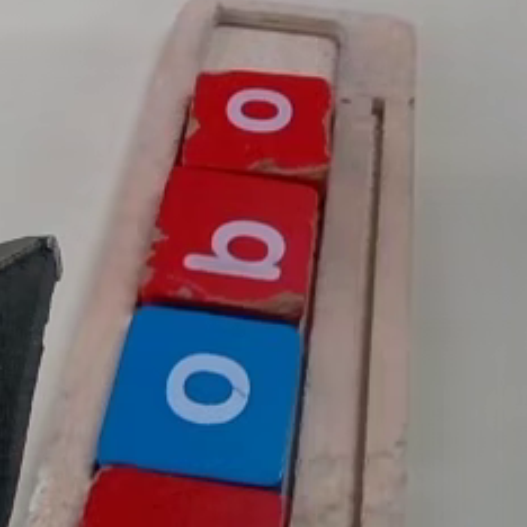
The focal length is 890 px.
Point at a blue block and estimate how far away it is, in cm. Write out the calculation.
Location: (208, 383)
Endpoints: (113, 382), (296, 408)
Span in the image = sqrt((296 - 113)**2 + (408 - 382)**2) = 185 px
Real span ~ 3.2 cm
Distance = focal length * real span / span in the image = 890 * 3.2 / 185 = 15.4 cm
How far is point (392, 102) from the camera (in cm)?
21.1
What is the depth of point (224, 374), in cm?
15.6
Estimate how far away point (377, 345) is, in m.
0.167
